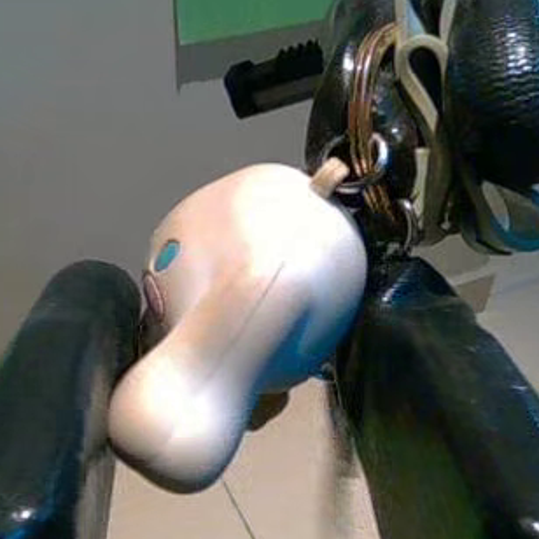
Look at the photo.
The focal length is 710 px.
| the white fob at (242, 314) longest visible dimension | 4 centimetres. |
| the white fob at (242, 314) distance from lens | 8 centimetres. |
